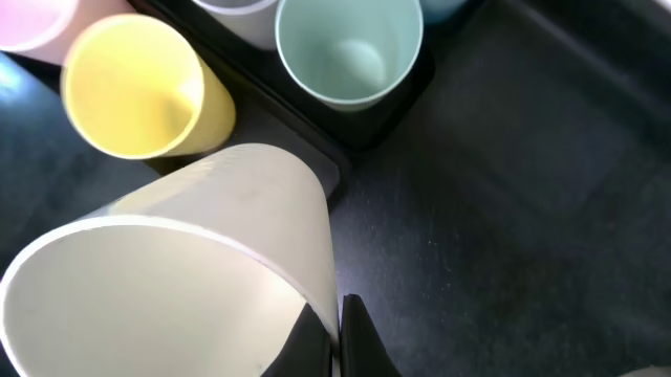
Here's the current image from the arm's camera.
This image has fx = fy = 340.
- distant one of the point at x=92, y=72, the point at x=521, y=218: The point at x=521, y=218.
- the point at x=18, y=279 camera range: 0.079 m.
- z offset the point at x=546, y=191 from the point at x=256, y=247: 0.204 m.
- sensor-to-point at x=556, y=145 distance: 0.272 m.
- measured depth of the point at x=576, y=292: 0.278 m.
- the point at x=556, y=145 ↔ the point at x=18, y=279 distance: 0.321 m.
